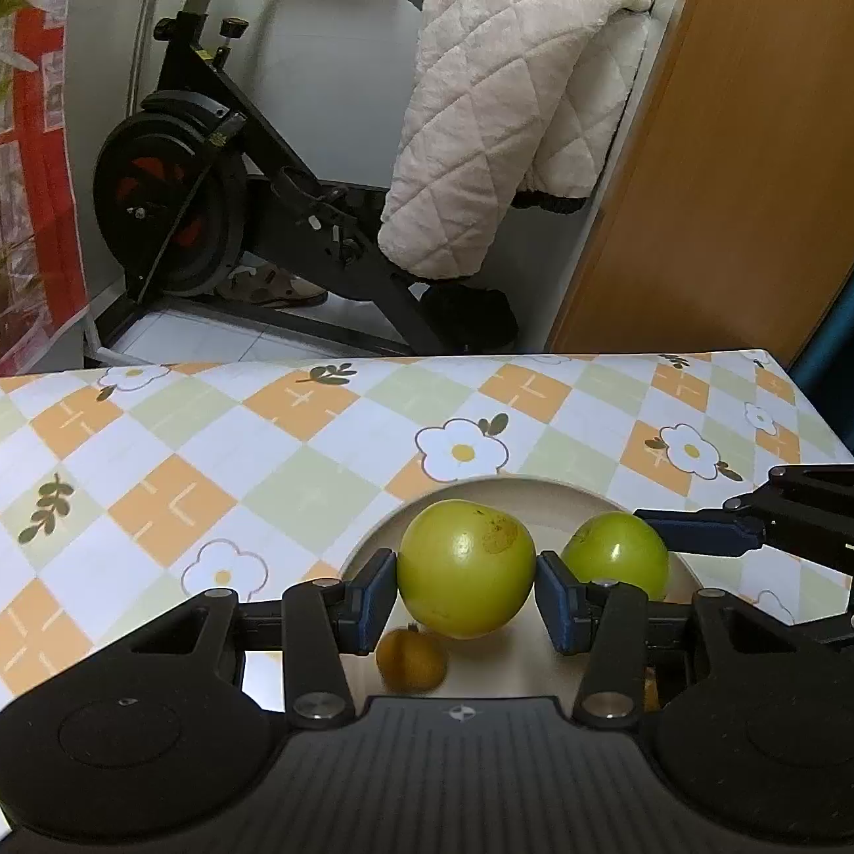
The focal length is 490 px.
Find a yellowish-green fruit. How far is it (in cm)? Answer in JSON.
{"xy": [465, 556], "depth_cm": 14.0}
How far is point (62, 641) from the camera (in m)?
0.162
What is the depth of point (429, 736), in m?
0.053
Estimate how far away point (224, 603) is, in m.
0.091
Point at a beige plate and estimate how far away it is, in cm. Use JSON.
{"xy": [508, 662], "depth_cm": 21.4}
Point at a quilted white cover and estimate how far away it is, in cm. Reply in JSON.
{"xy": [498, 66], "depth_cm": 46.8}
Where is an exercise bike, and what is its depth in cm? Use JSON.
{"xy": [180, 209], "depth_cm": 82.3}
